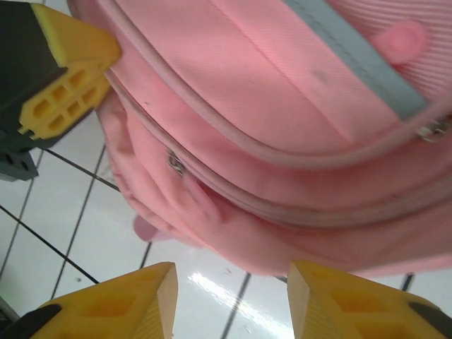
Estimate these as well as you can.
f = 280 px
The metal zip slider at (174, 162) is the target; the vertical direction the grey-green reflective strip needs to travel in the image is down.
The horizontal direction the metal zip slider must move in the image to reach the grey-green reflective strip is right.
